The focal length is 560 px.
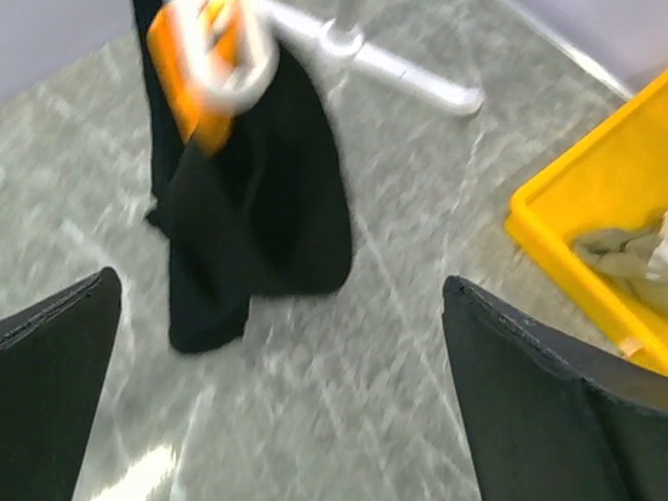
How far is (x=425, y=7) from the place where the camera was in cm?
75.6

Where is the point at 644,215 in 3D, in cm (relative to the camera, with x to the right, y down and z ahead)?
(36.5, -4.2, 67.4)

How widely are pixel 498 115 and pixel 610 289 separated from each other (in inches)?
9.62

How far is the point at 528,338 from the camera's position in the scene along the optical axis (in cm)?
10.2

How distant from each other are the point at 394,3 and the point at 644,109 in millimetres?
357

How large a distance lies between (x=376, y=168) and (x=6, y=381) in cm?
57.1

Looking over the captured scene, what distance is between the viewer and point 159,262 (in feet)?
1.81

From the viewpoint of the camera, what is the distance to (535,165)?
26.77 inches

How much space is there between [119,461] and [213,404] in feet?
0.30

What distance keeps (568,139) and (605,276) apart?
0.19m

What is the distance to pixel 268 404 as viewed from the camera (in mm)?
521

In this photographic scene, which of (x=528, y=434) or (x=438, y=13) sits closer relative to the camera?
(x=528, y=434)

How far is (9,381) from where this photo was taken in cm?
9.2

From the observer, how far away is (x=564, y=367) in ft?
0.29

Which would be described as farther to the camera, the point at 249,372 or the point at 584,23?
the point at 584,23

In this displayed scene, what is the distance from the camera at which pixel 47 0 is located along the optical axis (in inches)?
21.59

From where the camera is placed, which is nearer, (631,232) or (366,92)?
(631,232)

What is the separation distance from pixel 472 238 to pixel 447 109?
0.17 metres

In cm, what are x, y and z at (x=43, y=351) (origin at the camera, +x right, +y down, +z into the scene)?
(-5.5, 1.9, 10.4)

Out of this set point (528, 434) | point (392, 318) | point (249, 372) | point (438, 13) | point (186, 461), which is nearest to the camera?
point (528, 434)

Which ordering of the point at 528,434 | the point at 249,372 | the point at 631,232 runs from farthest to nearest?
the point at 631,232 > the point at 249,372 > the point at 528,434

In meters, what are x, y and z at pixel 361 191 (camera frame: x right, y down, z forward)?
(0.030, -0.066, 0.625)

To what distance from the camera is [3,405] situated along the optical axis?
0.299 ft
